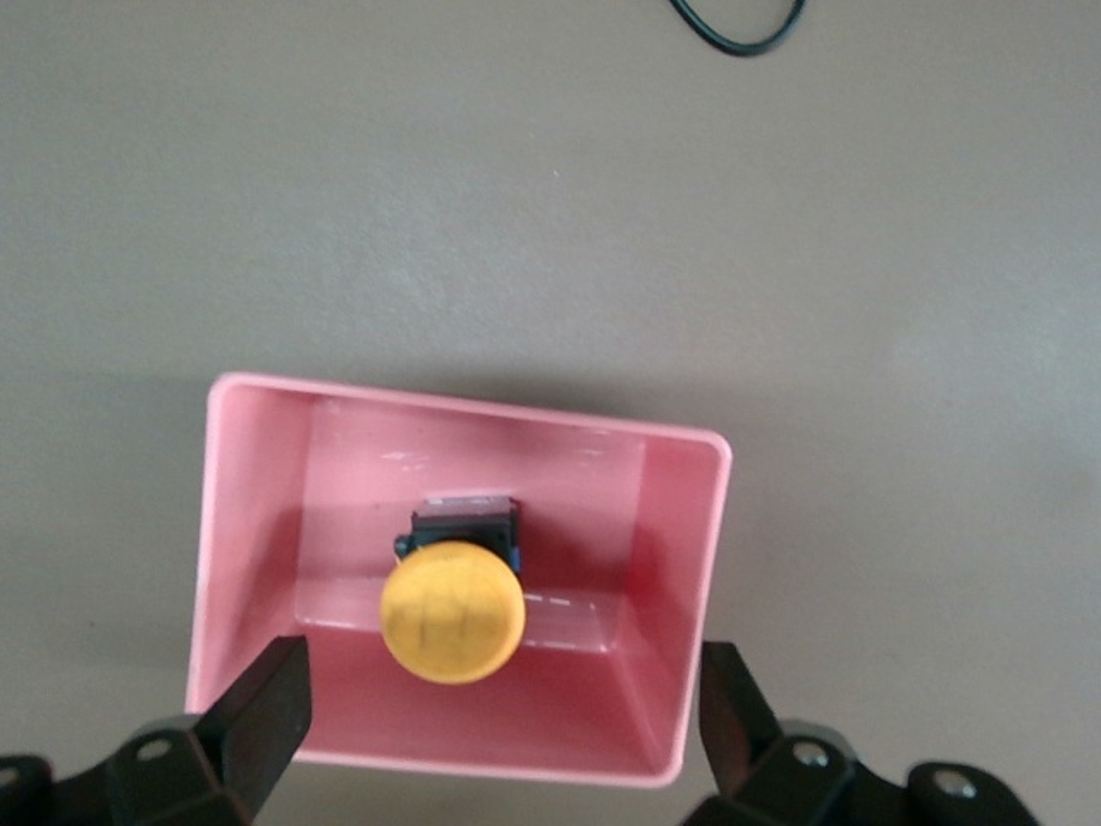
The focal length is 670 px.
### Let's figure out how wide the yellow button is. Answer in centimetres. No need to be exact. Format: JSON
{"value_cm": 4}

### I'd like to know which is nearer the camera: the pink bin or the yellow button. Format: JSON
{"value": "yellow button"}

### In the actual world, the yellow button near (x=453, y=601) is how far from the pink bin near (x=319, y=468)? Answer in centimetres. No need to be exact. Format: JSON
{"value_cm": 10}

